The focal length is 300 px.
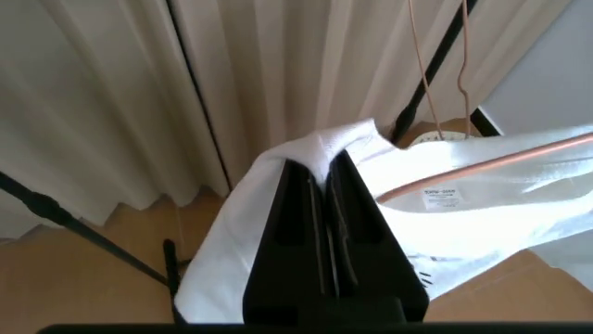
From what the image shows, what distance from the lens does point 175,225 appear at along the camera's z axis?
4.456 feet

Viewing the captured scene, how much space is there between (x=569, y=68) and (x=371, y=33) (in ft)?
3.441

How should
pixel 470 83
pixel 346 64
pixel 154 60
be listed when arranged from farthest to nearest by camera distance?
pixel 470 83, pixel 346 64, pixel 154 60

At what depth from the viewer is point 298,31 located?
32.97 inches

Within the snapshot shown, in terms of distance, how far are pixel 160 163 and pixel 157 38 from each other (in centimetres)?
48.6

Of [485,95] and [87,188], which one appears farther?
[485,95]

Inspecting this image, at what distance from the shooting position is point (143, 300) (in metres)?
1.205

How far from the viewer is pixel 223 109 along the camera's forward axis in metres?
0.984

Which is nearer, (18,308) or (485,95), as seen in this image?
(18,308)

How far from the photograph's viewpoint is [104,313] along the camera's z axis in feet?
3.869

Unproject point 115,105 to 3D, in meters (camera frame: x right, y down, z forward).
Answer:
(-0.484, -0.169, 0.818)

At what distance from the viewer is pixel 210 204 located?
141.8 cm

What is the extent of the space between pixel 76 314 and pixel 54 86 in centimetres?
93.4

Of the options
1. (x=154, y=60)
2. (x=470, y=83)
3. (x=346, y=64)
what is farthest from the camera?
(x=470, y=83)

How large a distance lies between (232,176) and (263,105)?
436 mm

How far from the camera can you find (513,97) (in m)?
1.527

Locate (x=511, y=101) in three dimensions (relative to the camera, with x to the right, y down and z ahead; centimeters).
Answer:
(113.8, -33.9, 154.1)

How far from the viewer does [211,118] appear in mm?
982

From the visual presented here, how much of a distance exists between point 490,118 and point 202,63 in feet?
5.245

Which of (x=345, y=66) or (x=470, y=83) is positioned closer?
(x=345, y=66)

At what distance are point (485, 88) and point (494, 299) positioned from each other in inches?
38.36

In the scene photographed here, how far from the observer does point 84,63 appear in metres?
0.717

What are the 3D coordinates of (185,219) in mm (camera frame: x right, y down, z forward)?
(-489, 239, 1376)
